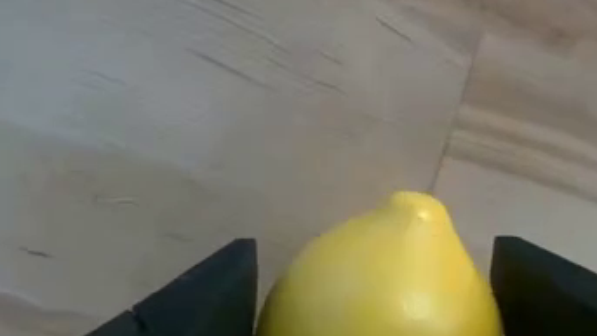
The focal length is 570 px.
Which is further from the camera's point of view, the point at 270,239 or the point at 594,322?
the point at 270,239

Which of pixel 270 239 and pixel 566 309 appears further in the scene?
pixel 270 239

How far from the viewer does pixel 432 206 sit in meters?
0.10

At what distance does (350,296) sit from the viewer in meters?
0.09

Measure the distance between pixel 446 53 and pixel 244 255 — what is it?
2.30 inches

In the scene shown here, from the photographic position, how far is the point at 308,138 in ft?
0.38

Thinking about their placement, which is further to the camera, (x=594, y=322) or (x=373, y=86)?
(x=373, y=86)

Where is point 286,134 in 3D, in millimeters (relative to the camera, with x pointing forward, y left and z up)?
(116, 2, 7)

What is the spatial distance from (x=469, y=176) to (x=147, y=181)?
67 millimetres

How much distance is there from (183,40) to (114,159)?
0.03m

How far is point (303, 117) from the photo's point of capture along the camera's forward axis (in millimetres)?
116

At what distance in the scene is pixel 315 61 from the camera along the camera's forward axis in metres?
0.11

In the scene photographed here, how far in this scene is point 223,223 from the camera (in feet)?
0.39

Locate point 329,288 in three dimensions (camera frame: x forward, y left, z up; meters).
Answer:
(0.089, -0.005, -0.019)

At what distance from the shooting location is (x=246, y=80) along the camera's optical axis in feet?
0.37

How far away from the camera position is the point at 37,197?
11.5cm

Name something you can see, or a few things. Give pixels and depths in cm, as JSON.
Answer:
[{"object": "yellow lemon", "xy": [376, 335], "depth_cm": 8.4}]

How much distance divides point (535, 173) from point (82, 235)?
9.6 cm
